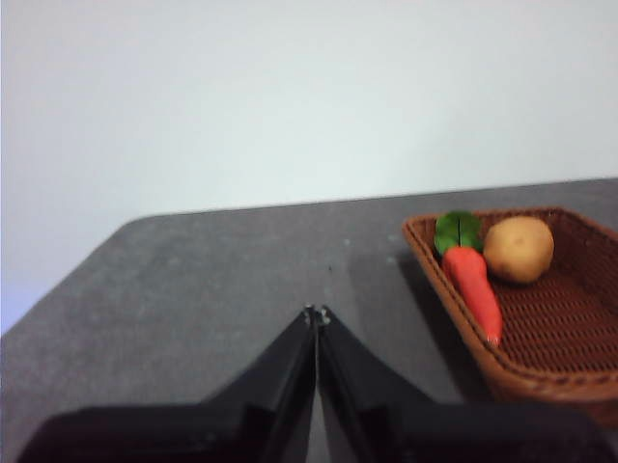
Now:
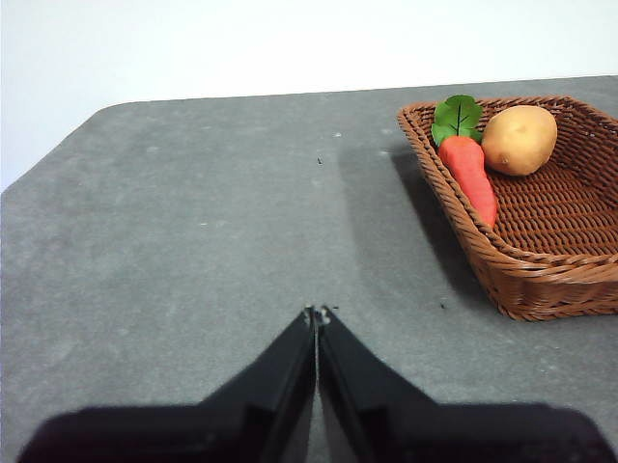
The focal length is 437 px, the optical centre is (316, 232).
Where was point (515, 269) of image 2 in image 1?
[521, 389]
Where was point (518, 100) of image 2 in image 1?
[513, 211]
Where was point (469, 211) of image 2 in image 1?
[473, 326]
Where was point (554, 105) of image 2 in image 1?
[549, 215]
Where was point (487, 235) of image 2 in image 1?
[492, 353]
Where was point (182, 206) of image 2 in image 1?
[201, 318]
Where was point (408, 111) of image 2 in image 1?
[411, 223]
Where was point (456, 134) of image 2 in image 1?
[457, 245]
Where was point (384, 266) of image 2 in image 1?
hidden
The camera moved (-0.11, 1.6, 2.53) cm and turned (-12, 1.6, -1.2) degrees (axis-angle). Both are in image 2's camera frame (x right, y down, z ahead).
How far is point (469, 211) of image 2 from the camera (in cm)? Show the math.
Match in image 1: (473, 326)
Lens distortion: small
With the camera's turn undone = (473, 326) rotated by (12, -1.6, 1.2) degrees = (455, 236)
Shift in y = 236 - 211 = 25 px
Pixels from centre = 236 - 232 = 4 px
Depth = (focal length * move down - pixels from centre * move ahead) / shift = (437 * 1.6 - 4 * 2.53) / 25 = (699.2 - 10.12) / 25 = 689.08 / 25 = 27.6 cm
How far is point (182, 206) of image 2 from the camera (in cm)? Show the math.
Match in image 1: (201, 318)
Lens distortion: small
With the camera's turn undone = (201, 318) rotated by (12, -1.6, 1.2) degrees = (189, 223)
Shift in y = 223 - 206 = 17 px
Pixels from centre = 223 - 232 = -9 px
Depth = (focal length * move down - pixels from centre * move ahead) / shift = (437 * 1.6 - (-9) * 2.53) / 17 = (699.2 - (-22.77)) / 17 = 721.97 / 17 = 42.5 cm
